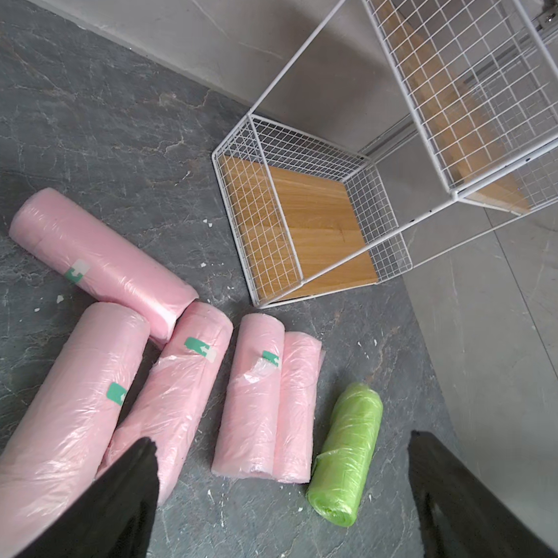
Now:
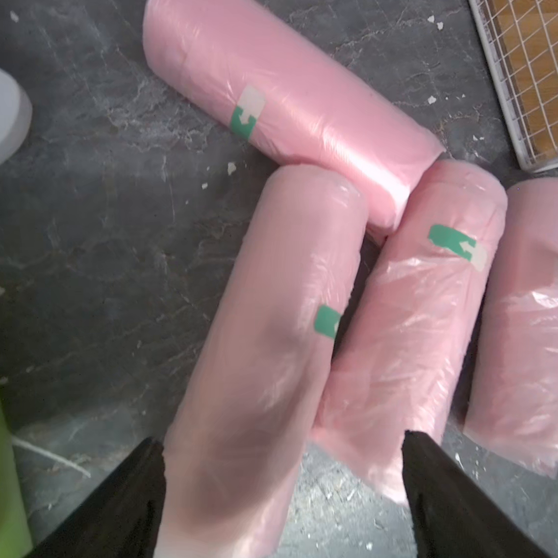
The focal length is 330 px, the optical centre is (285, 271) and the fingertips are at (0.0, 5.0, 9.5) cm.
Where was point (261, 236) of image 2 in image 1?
[77, 343]
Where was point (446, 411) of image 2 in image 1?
[187, 443]
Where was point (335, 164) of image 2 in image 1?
[131, 303]
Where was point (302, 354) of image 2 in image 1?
[96, 412]
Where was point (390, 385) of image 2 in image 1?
[152, 430]
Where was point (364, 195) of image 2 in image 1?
[146, 320]
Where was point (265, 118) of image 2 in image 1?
[89, 275]
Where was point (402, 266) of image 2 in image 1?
[166, 360]
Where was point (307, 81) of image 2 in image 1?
[118, 258]
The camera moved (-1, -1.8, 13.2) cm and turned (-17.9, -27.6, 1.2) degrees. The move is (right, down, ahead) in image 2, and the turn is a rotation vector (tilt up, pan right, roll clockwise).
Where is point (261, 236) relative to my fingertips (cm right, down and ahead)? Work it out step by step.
Match in image 1: (77, 343)
Lens distortion: small
With the camera's turn undone = (77, 343) rotated by (17.9, 27.6, -1.2) degrees = (261, 236)
Disparity in x = 261 - 261 = 0 px, too small to triangulate
Estimated depth ≈ 12.9 cm
Right of the camera = (x - centre x) × depth / focal length = (261 - 285) × 12.9 / 330 = -0.9 cm
Down from the camera = (y - centre y) × depth / focal length = (236 - 271) × 12.9 / 330 = -1.4 cm
Offset = (right, down, depth) - fingertips = (-0.9, -1.4, 12.9) - (0.0, 5.0, 9.5) = (-0.9, -6.4, 3.4) cm
Would the fingertips close on that exact spot? no
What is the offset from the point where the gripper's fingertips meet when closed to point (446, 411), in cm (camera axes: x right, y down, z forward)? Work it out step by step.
Match in image 1: (187, 443)
Lens distortion: small
With the camera's turn undone = (187, 443) rotated by (17.9, 27.6, -1.2) degrees = (355, 324)
Disparity in x = 355 - 446 = -91 px
Pixels from centre = 355 - 285 = 70 px
Depth = (focal length × move right - pixels from centre × move ahead) / disparity = (330 × (-1) - 70 × 13.2) / (-91) = (-330 - 924) / (-91) = -1254 / (-91) = 13.8 cm
Right of the camera ≈ 6.7 cm
Down from the camera ≈ 5.5 cm
Offset = (right, down, depth) - fingertips = (6.7, 5.5, 13.8) - (0.0, 5.0, 9.5) = (6.7, 0.5, 4.3) cm
Would the fingertips close on that exact spot? no
